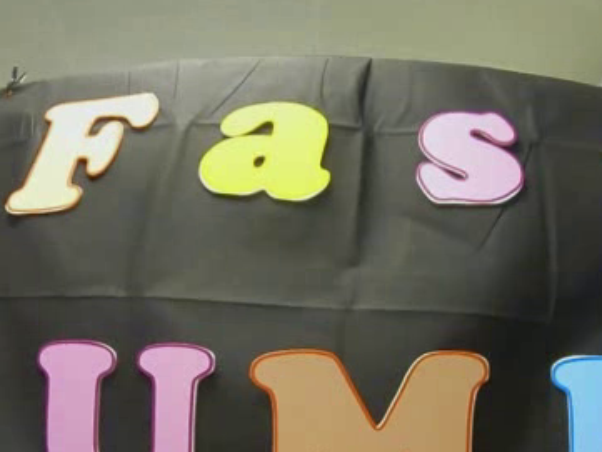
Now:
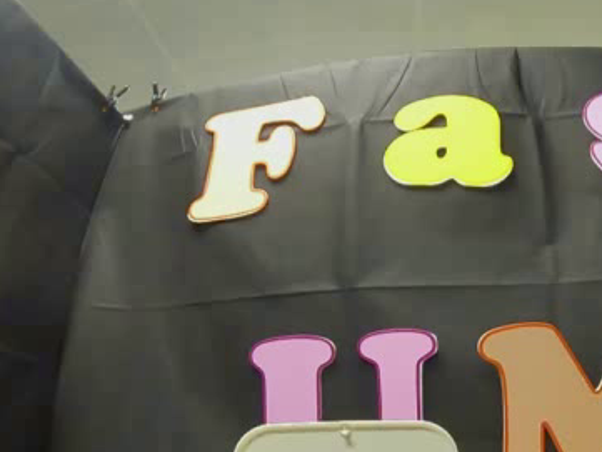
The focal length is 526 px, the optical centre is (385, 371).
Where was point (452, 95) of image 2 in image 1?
[287, 102]
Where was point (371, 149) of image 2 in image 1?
[191, 152]
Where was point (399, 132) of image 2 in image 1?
[222, 137]
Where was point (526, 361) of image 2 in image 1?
[300, 389]
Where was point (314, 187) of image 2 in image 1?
[127, 187]
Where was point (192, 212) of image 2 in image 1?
[10, 203]
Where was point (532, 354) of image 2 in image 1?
[308, 382]
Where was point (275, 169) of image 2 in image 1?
[96, 165]
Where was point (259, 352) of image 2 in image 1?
[46, 354]
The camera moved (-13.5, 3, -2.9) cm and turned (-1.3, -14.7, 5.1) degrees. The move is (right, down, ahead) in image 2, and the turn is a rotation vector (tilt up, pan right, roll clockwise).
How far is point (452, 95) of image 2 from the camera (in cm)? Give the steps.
Same point in image 1: (287, 102)
Lens distortion: too large to triangulate
Depth ≈ 87.6 cm
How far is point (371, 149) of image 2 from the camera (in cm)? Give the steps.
Same point in image 1: (191, 152)
Lens distortion: too large to triangulate
Depth ≈ 88.9 cm
